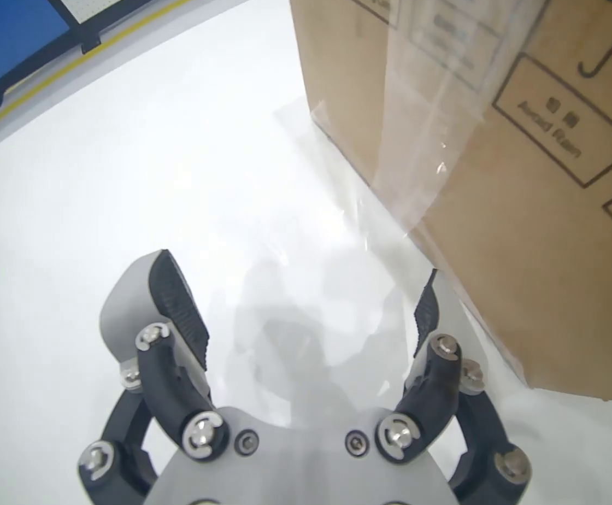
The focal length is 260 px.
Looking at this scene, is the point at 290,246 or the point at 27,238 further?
the point at 27,238

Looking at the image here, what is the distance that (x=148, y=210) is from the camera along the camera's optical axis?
21.4cm

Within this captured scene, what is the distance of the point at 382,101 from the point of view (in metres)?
0.120

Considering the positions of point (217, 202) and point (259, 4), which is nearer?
point (217, 202)

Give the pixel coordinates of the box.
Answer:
(494, 133)

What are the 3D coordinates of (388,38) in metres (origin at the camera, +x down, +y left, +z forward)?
(-0.078, -0.030, 0.093)

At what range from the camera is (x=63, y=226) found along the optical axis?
0.224 meters

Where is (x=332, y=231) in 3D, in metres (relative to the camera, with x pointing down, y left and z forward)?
(-0.014, -0.018, 0.181)

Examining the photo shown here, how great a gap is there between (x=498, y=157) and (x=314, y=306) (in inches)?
4.70

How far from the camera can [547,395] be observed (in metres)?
0.128

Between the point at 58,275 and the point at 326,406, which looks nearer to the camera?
the point at 326,406

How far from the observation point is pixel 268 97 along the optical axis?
23.6cm

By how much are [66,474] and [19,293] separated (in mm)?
154

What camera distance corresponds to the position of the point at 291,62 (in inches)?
9.74

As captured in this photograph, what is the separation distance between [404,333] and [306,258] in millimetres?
76

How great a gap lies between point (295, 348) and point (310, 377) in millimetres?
19

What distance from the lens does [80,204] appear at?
23.0cm

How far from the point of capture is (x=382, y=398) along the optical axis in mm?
141
